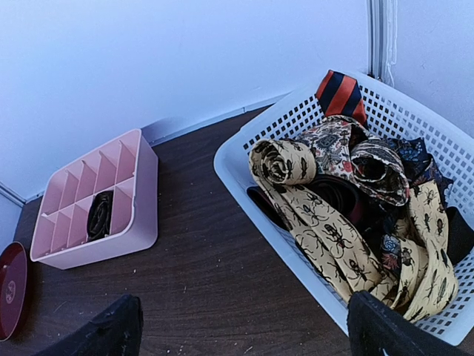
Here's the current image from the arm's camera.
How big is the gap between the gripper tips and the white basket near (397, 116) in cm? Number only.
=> 33.7
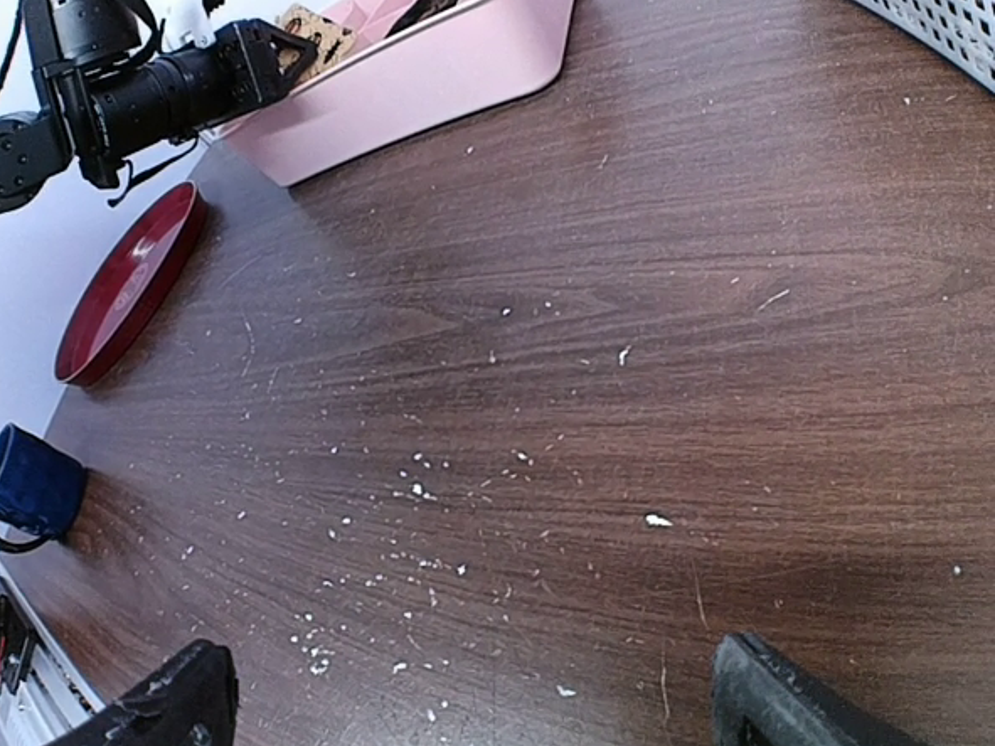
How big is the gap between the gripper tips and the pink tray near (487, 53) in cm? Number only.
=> 34.4
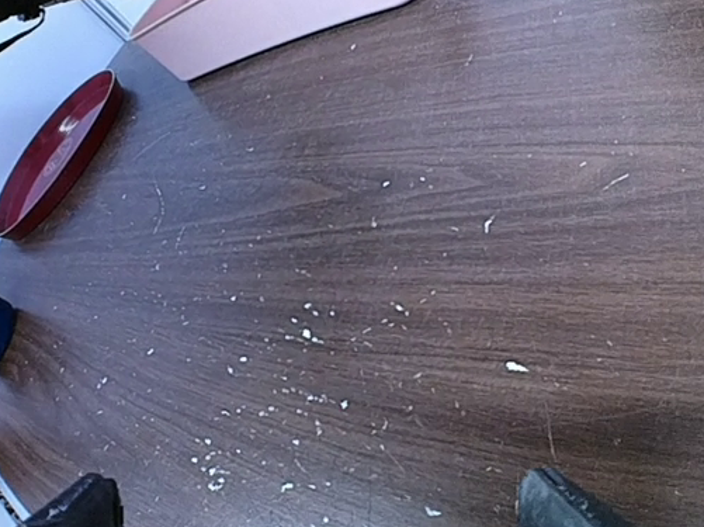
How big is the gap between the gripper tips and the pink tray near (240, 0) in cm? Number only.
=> 38.4
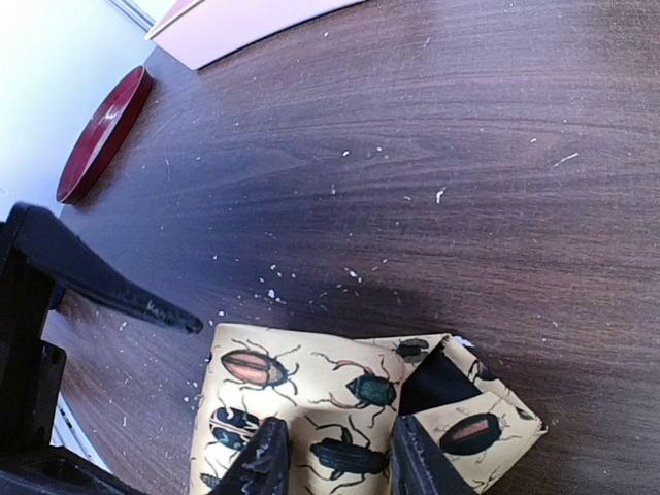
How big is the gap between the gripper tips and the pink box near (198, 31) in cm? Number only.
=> 40.5
